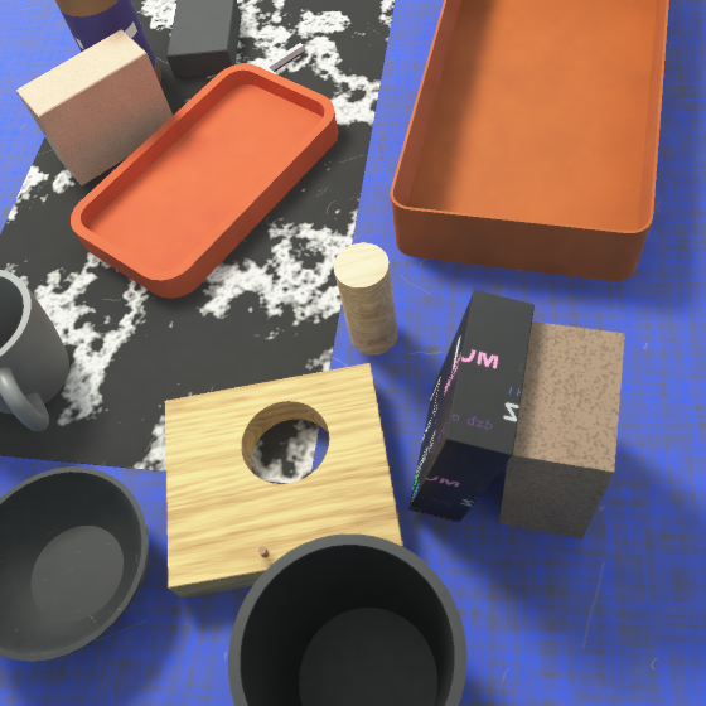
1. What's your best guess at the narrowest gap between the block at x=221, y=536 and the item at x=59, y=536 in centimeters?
1.0 cm.
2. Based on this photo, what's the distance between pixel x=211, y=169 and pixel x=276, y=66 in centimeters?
11.5 cm.
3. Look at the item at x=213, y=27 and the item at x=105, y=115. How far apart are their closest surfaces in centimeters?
3.0 cm.
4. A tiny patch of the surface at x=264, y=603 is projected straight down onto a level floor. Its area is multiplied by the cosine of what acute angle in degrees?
88°.
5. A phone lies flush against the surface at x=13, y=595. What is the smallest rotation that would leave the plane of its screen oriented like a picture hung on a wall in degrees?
47°.
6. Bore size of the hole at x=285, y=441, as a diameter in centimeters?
5.0 cm.
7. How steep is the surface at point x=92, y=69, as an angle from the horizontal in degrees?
0°.
